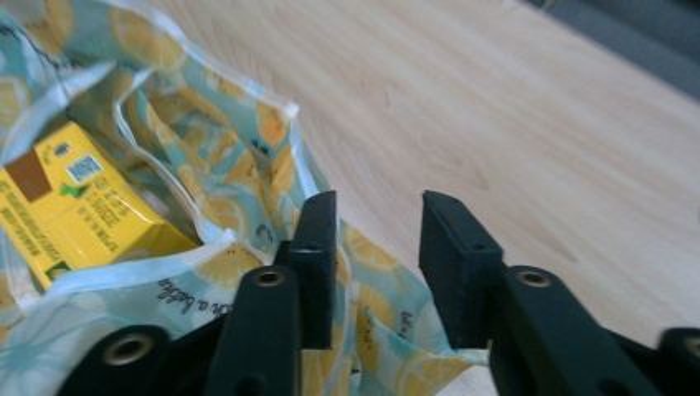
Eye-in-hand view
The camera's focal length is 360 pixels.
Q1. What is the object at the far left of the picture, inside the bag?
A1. A yellow box

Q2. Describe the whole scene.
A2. A light blue bag with a citrus print and white edging lies open on a pale wood-grain surface, with a yellow box inside it. Two black gripper fingers reach in from the bottom of the picture. A dark grey area shows in the top right corner.

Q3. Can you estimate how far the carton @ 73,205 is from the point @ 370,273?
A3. 143 millimeters.

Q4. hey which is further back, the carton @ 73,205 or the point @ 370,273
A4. The point @ 370,273.

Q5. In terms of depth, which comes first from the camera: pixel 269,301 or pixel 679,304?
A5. Pixel 269,301.

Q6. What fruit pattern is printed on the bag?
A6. Lemon or orange slices

